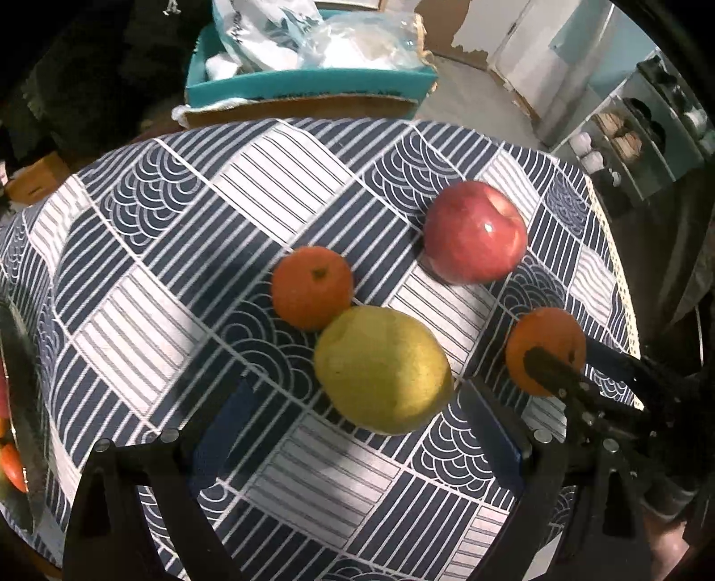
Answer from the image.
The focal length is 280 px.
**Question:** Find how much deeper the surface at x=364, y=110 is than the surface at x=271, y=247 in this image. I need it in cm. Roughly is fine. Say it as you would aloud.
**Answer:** sixteen centimetres

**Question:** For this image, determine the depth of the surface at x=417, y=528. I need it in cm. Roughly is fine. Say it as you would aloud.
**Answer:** fourteen centimetres

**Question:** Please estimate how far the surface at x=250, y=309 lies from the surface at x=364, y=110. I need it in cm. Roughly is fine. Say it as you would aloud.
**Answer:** thirty-five centimetres

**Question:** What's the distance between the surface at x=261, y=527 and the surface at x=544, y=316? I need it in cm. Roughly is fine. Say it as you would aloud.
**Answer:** twenty-two centimetres

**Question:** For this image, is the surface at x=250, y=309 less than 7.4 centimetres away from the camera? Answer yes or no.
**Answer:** no

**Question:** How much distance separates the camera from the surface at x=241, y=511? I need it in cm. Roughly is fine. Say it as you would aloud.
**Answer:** twelve centimetres

